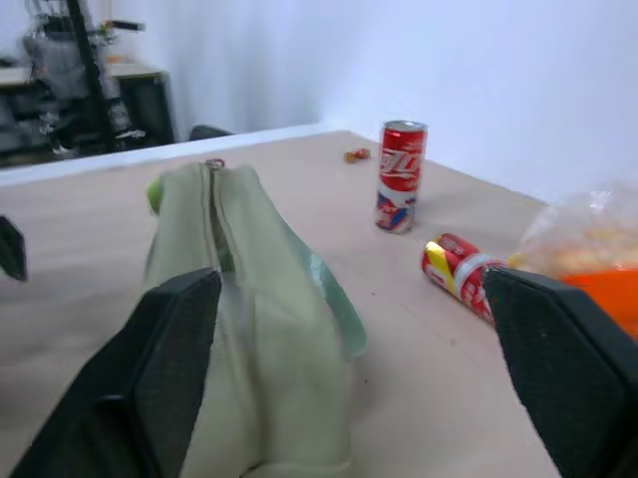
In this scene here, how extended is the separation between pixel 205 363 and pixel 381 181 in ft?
1.444

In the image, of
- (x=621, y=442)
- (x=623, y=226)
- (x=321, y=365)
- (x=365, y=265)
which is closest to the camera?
(x=621, y=442)

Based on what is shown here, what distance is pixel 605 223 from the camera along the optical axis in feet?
1.040

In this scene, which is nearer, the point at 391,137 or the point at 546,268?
the point at 546,268

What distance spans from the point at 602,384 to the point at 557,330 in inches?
0.47

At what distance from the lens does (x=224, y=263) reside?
0.776 feet

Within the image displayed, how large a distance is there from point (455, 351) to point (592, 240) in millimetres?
144

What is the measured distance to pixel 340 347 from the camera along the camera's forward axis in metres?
0.216

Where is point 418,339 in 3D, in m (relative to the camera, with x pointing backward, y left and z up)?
(-0.345, -0.090, -0.088)

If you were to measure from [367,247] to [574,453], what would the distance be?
16.23 inches

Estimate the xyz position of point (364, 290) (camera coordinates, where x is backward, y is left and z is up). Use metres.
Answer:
(-0.408, -0.051, -0.053)

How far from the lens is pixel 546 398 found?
0.247ft

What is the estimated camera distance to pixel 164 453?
2.59 inches

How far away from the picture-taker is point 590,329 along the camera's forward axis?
2.61 inches

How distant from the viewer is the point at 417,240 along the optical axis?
1.609 feet

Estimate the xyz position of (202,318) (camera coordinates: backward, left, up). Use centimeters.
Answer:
(-8.7, 2.5, -1.7)

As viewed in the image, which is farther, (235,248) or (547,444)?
(235,248)

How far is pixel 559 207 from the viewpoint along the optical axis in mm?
321

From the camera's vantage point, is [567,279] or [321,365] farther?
[567,279]

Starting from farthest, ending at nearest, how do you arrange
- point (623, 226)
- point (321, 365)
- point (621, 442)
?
point (623, 226)
point (321, 365)
point (621, 442)

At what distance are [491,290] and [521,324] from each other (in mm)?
15

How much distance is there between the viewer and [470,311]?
1.225 feet

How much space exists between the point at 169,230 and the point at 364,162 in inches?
23.18
